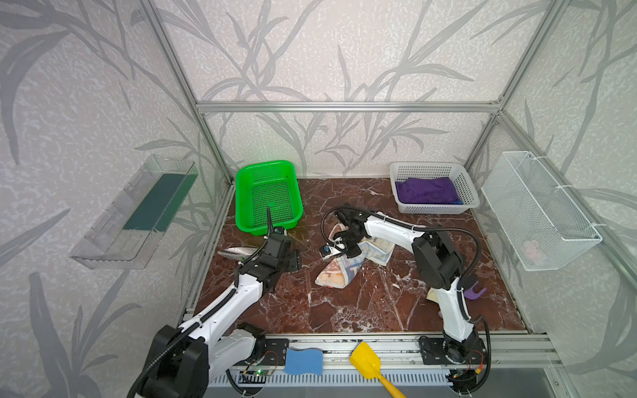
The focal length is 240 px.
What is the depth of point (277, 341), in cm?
76.5
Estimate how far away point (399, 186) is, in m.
1.142
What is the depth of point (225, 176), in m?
1.234
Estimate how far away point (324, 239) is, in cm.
80.9
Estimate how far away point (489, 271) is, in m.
0.930
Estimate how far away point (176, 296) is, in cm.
88.2
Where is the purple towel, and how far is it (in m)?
(439, 189), 1.152 m
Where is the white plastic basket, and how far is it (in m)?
(456, 171), 1.171 m
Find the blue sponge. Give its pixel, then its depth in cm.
(298, 360), 71.3 cm
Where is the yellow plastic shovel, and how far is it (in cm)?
(365, 360), 72.9 cm
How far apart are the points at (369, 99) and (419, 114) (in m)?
0.231
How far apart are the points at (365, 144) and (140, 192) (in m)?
0.866
